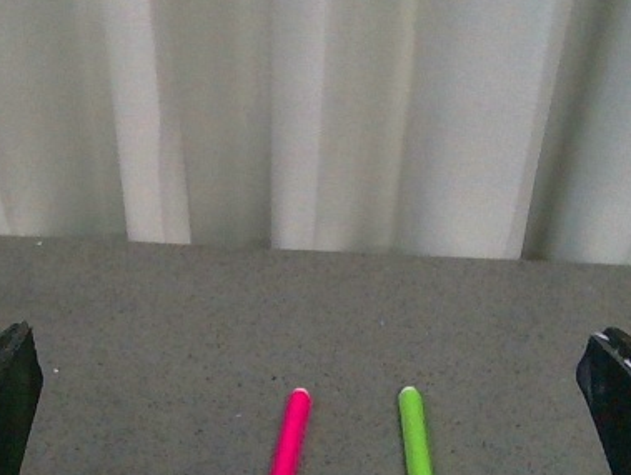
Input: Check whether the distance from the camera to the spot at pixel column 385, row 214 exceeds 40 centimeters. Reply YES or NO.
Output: YES
